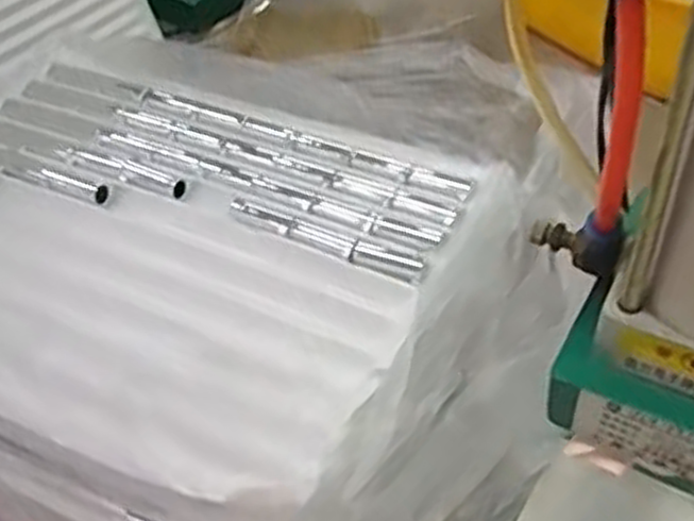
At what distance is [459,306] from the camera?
0.537 meters

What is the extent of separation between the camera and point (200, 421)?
466 mm

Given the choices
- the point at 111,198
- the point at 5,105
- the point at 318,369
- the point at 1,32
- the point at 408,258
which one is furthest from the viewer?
the point at 1,32

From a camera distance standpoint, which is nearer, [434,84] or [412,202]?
[412,202]

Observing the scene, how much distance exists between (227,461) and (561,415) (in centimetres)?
19.0

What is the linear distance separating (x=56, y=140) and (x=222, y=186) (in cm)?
15.0

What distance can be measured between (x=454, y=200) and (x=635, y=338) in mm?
301

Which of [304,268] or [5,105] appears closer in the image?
[304,268]

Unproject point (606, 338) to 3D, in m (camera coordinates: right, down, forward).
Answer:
(0.099, 0.030, 0.322)

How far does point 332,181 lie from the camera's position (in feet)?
2.085

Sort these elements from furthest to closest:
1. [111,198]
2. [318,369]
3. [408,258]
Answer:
[111,198] > [408,258] > [318,369]

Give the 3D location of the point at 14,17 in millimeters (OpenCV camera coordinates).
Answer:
(-319, -232, 829)

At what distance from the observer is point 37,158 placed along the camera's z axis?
0.670 metres

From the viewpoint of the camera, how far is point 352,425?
1.509ft

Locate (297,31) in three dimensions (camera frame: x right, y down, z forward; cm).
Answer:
(-5.7, -26.0, 97.9)

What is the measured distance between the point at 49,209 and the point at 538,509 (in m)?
0.401

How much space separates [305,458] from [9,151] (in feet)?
1.257

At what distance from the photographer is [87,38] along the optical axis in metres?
0.896

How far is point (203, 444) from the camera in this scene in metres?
0.459

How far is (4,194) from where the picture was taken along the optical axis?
65.1 cm

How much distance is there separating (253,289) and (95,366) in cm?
11.2

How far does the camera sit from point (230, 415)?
1.524ft
